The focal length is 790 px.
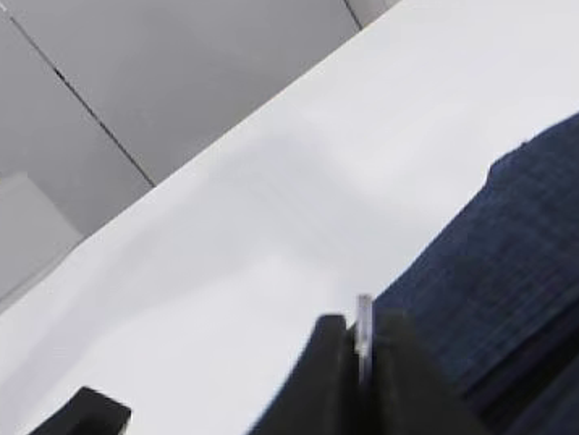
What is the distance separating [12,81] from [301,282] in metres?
0.654

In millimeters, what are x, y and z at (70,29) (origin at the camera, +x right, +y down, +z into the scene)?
(-282, -244, 1061)

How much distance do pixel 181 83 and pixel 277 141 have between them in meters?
0.456

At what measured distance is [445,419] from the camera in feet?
0.286

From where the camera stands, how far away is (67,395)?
0.617m

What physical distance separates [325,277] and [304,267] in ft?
0.090

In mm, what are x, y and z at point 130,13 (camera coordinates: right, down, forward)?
(-211, -272, 1083)

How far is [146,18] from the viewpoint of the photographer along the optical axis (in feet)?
3.590

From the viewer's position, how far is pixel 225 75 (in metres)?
1.173

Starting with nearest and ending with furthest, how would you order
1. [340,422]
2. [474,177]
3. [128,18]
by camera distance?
[340,422]
[474,177]
[128,18]

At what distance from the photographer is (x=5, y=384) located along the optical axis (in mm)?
676

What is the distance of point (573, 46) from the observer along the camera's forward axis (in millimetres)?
588

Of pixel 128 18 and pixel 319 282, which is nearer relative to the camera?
pixel 319 282

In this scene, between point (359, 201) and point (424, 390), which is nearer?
point (424, 390)

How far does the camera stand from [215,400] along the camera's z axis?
521mm

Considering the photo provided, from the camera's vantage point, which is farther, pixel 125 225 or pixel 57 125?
pixel 57 125

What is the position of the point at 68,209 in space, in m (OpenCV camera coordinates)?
(-0.310, -0.012, 1.162)

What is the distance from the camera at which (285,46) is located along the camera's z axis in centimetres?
119.2

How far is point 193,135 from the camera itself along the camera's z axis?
3.910 feet

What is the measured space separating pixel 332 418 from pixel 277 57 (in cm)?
113.7

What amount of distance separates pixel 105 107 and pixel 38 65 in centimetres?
10.3

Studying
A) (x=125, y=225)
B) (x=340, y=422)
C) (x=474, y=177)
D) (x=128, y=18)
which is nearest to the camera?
(x=340, y=422)

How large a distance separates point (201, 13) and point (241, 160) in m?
0.448
